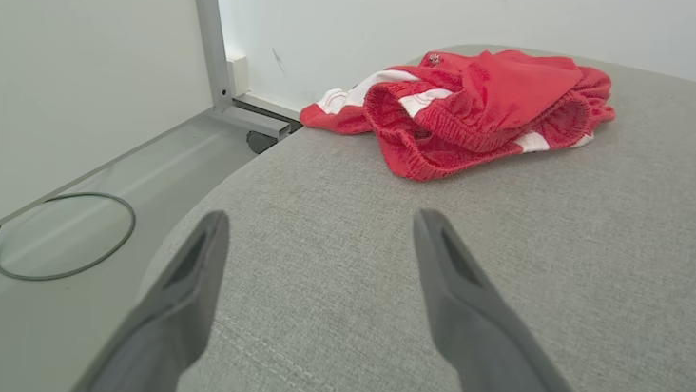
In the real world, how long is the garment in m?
It comes to about 0.195 m.
